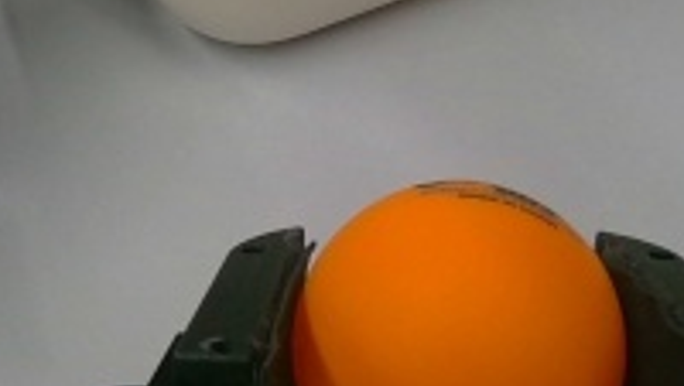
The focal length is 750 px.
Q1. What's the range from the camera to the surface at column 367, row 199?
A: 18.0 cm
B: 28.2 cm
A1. A: 18.0 cm

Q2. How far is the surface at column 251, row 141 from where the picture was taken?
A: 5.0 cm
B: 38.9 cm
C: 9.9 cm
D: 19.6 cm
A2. D: 19.6 cm

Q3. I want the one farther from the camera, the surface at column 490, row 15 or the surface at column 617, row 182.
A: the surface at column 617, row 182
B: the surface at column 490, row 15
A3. B: the surface at column 490, row 15

